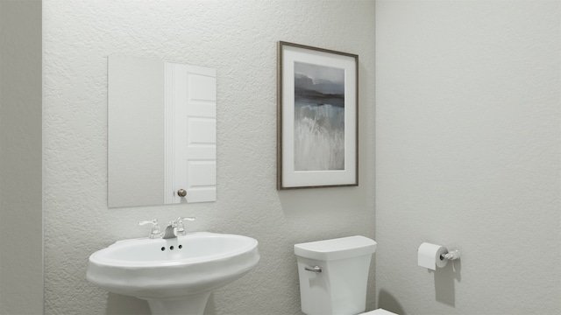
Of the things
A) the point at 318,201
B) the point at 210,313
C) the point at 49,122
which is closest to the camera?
the point at 49,122

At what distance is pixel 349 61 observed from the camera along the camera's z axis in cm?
228

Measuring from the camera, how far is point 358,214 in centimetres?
233

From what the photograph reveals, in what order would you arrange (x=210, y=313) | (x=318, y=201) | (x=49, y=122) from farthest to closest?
(x=318, y=201), (x=210, y=313), (x=49, y=122)

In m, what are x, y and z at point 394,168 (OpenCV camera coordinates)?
(0.66, 0.06, 2.28)

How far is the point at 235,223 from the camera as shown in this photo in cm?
192

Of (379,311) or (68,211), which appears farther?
(379,311)

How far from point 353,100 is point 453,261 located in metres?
1.01

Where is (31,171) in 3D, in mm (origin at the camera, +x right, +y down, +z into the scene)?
(-318, 17, 502)

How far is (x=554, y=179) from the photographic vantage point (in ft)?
5.22

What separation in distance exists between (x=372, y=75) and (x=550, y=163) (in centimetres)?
108

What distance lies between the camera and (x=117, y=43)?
64.8 inches

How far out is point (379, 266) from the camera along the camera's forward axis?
2.37 metres

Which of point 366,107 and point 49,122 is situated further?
point 366,107

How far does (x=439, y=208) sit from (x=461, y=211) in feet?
0.41

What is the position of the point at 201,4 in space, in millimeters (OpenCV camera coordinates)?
(-370, -713, 1833)

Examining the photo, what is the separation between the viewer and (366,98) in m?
2.37

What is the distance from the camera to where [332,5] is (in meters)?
2.25

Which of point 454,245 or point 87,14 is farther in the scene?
point 454,245

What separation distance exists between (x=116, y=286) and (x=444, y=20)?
1.91 metres

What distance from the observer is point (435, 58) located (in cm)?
205

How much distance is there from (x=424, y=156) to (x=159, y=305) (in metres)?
1.48

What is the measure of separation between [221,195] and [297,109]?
61cm
